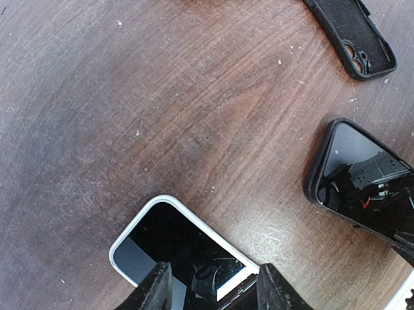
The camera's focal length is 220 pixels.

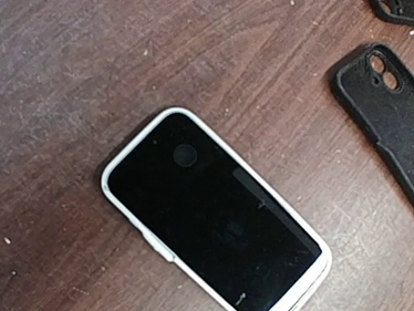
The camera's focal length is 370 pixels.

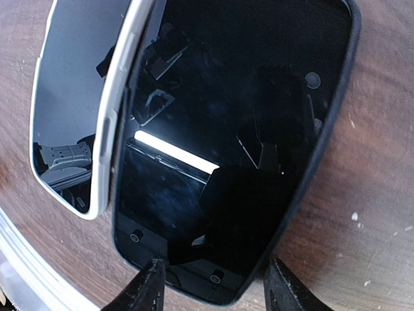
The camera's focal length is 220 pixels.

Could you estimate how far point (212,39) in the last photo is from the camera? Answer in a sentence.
Point (212,39) in the last photo sits about 7.2 cm away.
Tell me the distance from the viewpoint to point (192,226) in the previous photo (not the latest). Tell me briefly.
Close to 22.5 cm.
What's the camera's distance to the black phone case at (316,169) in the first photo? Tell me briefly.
Around 15.2 cm.
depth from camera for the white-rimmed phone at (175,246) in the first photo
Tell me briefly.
Maybe 14.5 cm.
